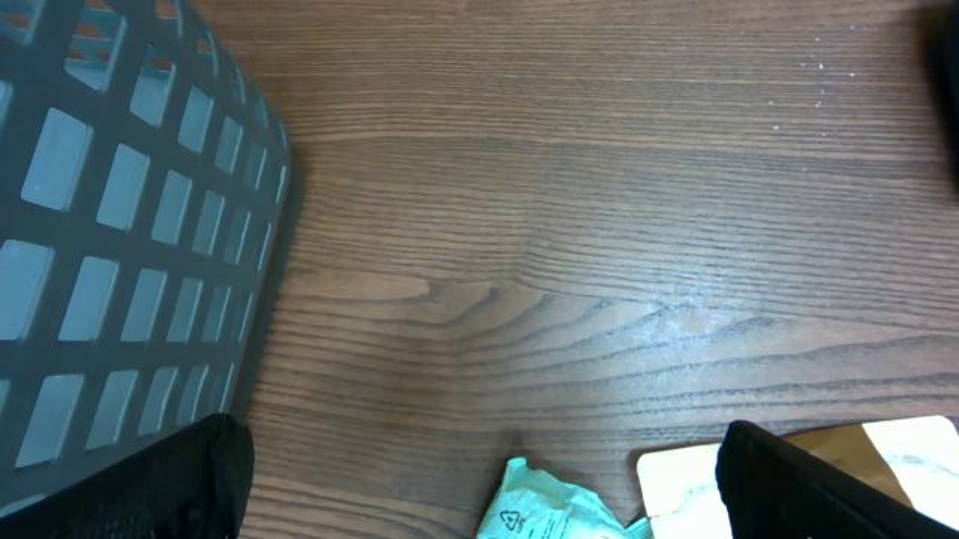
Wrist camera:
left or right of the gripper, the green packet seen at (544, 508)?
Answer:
I'd say right.
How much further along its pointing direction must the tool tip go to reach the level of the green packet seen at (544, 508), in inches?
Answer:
Something like 3 in.
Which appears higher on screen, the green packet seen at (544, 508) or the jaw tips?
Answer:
The jaw tips are higher in the camera image.
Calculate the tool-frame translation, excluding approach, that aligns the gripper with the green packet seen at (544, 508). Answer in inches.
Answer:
Move the gripper 1 in to the right and 5 in down.
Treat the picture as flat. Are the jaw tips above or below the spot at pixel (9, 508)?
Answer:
In the picture, the jaw tips are above the spot at pixel (9, 508).
